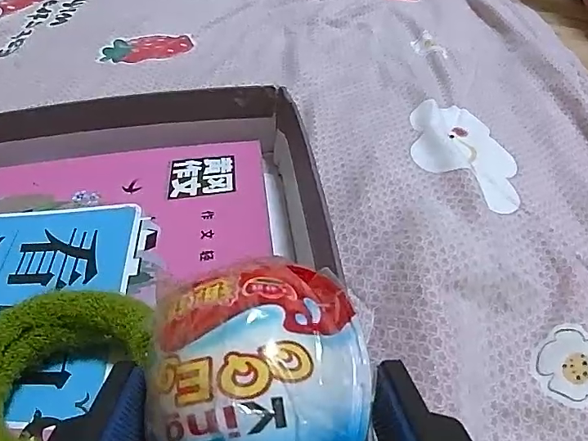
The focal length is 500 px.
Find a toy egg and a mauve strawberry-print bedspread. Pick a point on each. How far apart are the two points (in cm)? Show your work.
Toy egg: at (260, 377), depth ≈ 9.2 cm
Mauve strawberry-print bedspread: at (542, 266), depth ≈ 19.7 cm
Difference in the image plane ≈ 12.5 cm
Depth difference = 19.7 - 9.2 = 10.5 cm
Distance = √(difference in the image plane² + depth difference²) = √(12.5² + 10.5²) = 16.3 cm
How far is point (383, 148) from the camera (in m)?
0.261
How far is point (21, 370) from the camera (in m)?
0.147
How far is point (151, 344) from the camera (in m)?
0.108
